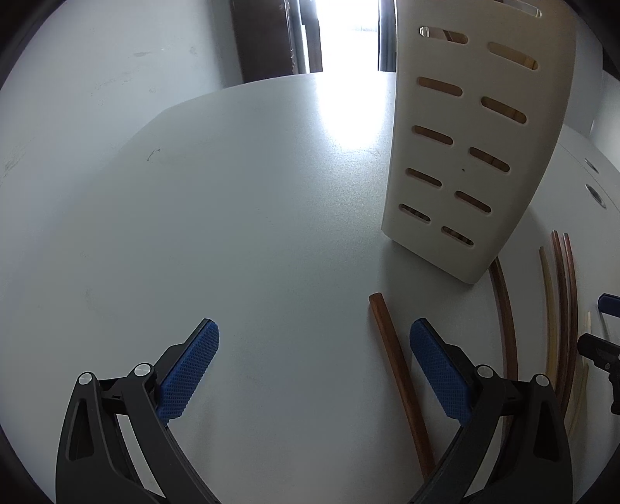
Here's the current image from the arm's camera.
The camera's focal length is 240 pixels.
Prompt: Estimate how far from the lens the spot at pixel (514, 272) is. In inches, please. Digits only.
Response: 4.8

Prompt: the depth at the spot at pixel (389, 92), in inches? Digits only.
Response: 14.8

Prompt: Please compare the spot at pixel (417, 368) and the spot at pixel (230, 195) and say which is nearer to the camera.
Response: spot at pixel (417, 368)

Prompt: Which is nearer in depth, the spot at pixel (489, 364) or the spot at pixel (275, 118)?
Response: spot at pixel (489, 364)

